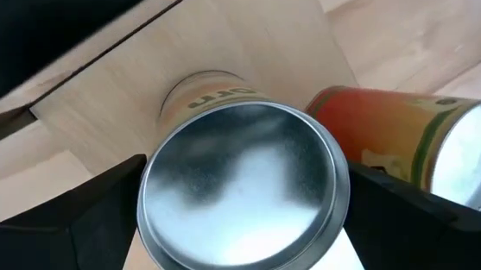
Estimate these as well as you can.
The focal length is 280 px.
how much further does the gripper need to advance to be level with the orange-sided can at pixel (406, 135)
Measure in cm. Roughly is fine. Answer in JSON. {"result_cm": 4}
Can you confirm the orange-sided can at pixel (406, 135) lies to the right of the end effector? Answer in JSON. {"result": true}
